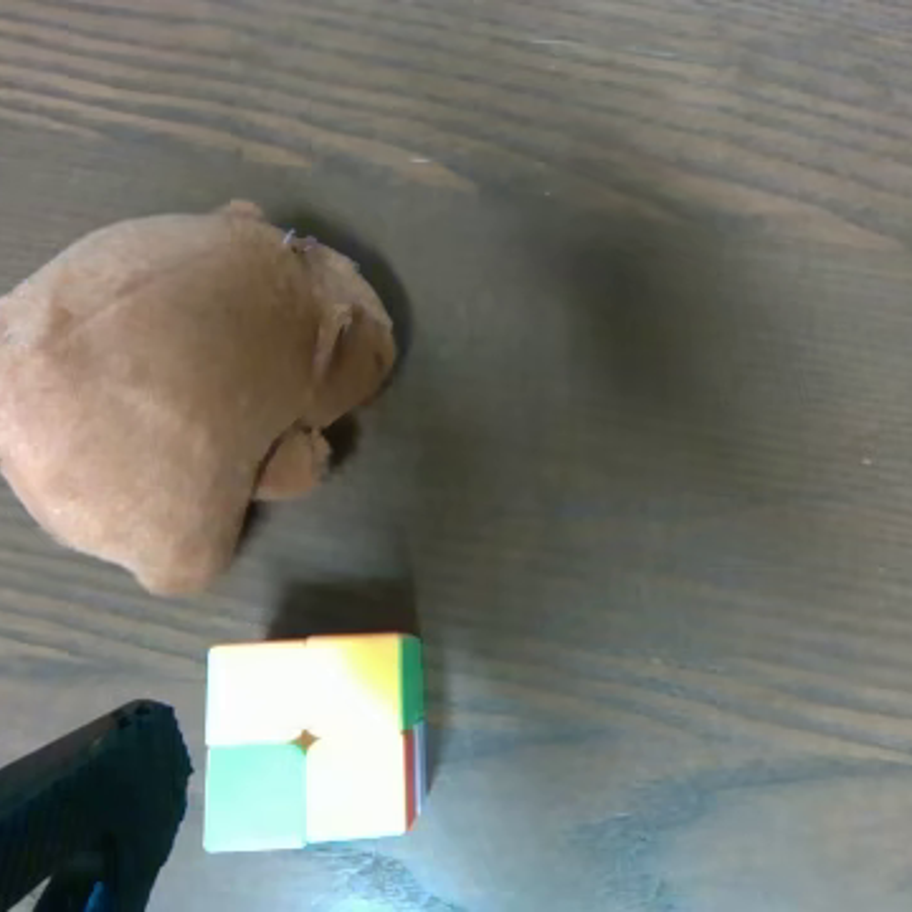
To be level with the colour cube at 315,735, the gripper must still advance 3.2 inches.
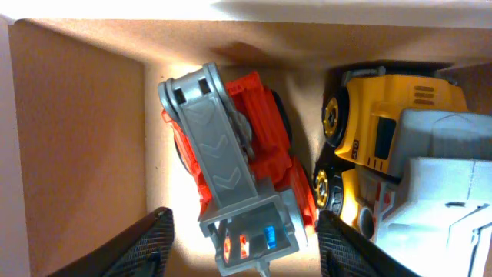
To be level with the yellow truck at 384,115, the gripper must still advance 1.1 inches.
